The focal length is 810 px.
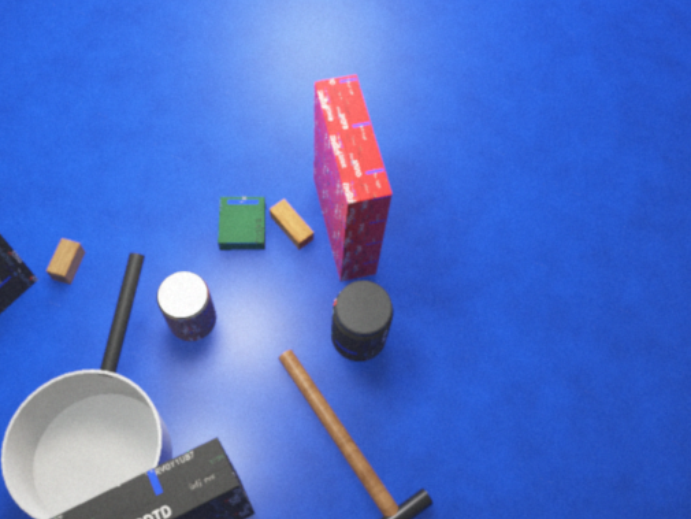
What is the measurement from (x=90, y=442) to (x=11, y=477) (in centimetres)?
13.0

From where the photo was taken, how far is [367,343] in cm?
115.7

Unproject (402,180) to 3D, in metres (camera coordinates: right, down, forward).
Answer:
(0.098, -0.135, 1.376)

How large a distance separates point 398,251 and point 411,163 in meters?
0.166

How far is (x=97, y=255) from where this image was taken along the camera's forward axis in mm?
1302

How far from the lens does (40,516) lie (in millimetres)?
1050

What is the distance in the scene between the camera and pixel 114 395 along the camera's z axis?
1214 mm

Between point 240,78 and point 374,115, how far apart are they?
24.7 centimetres

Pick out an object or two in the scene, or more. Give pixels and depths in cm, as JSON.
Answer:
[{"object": "jar", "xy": [361, 321], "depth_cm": 113.4}, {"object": "block", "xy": [66, 260], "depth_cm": 125.5}, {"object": "box", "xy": [241, 223], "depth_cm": 130.0}, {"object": "can", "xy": [186, 306], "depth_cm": 116.0}]

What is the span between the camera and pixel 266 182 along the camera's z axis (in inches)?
53.69

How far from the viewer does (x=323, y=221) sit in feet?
4.399

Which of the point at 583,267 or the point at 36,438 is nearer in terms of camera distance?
the point at 36,438

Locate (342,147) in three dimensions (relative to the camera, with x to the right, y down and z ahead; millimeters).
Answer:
(-4, -148, 1073)

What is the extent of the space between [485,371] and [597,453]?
0.669ft

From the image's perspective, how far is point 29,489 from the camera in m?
1.128

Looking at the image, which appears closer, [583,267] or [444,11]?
[583,267]

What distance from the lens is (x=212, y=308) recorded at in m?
1.215

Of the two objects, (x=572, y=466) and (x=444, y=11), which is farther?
(x=444, y=11)
